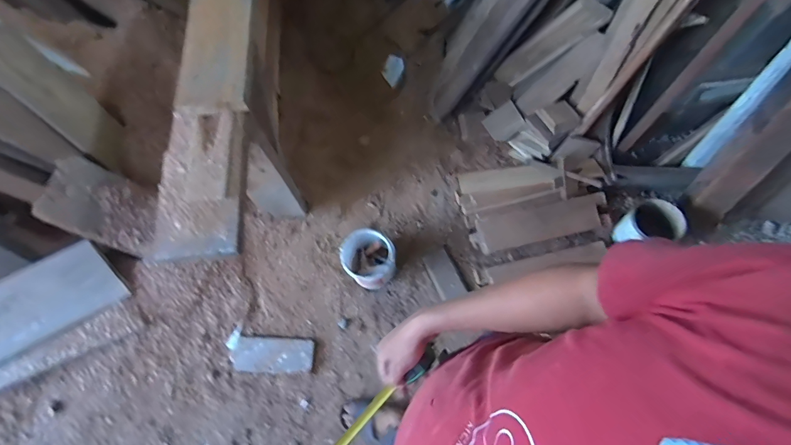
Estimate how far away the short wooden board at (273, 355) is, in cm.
143.3
